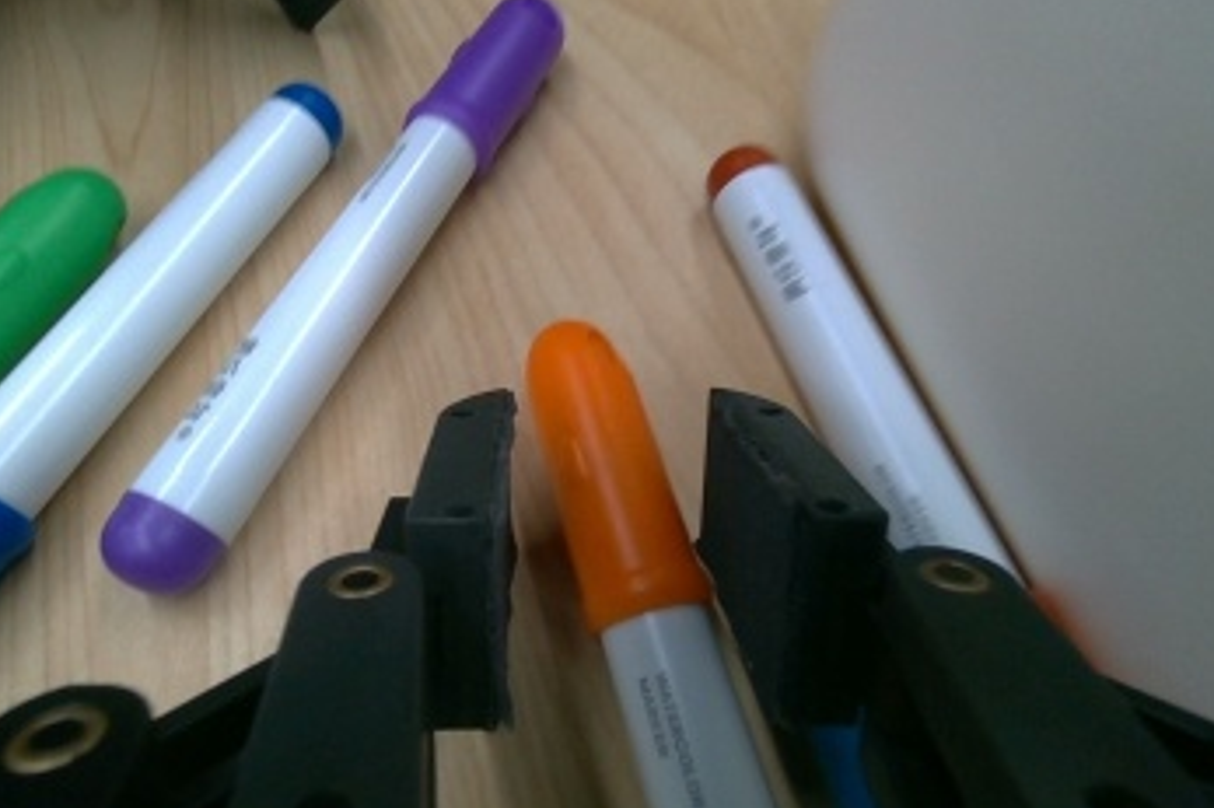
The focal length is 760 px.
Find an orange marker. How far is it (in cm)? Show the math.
Pixel: (641, 578)
Edges: (583, 592), (694, 560)
Apparent size = √((694 - 583)² + (592 - 560)²) = 116 px
Real size ≈ 1.5 cm
Distance = focal length · real size / apparent size = 760 · 1.5 / 116 = 9.8 cm
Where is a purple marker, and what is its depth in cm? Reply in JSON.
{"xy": [187, 505], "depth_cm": 9.8}
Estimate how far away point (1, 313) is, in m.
0.111
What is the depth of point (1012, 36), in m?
0.091
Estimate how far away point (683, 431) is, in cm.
12.5
